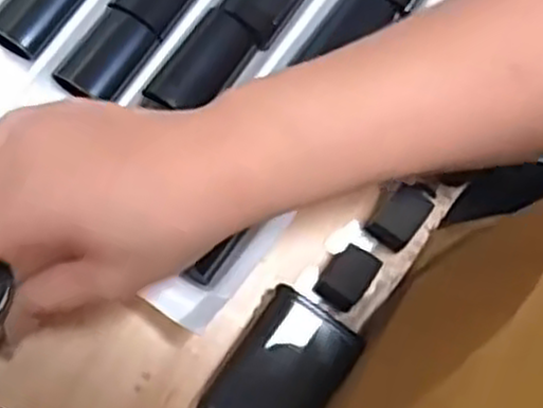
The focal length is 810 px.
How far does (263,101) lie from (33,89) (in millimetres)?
147

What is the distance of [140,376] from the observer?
37.3 centimetres

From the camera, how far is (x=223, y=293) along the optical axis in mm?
365

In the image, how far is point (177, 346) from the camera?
38.0 centimetres

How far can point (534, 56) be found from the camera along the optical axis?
0.31 m

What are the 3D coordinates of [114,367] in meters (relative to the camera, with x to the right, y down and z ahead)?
(-0.073, 0.076, 0.373)

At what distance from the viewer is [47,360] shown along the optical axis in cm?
36.8

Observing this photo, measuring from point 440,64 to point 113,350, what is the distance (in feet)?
0.63

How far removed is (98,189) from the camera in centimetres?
28.7

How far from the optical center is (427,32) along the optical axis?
323 mm

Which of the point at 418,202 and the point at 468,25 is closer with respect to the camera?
the point at 468,25

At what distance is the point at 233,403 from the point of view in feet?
1.25

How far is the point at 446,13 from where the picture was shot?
0.33 metres

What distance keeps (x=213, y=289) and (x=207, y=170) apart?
89 millimetres

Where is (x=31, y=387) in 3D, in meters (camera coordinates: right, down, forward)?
(-0.110, 0.085, 0.364)

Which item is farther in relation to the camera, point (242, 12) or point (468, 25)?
point (242, 12)

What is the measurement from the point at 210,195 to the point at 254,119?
36mm

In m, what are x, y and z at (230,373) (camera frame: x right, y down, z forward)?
(-0.020, 0.079, 0.381)

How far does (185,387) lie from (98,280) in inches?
3.62
